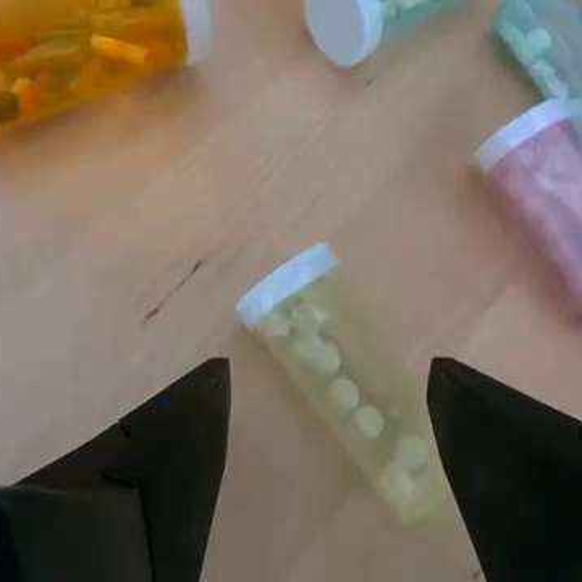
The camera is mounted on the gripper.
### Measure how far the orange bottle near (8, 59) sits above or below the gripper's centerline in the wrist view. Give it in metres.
0.067 up

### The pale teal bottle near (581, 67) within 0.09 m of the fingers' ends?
No

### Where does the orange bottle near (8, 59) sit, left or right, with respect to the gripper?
left

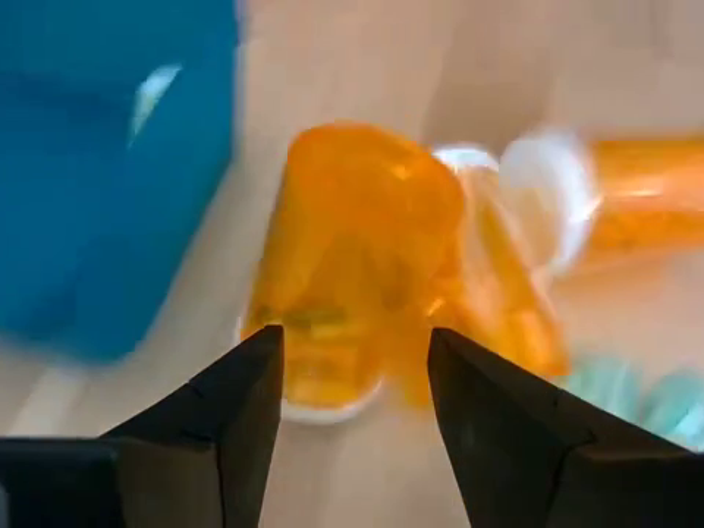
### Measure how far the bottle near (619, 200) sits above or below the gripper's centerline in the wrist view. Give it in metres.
0.027 up

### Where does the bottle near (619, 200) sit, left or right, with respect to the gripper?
right

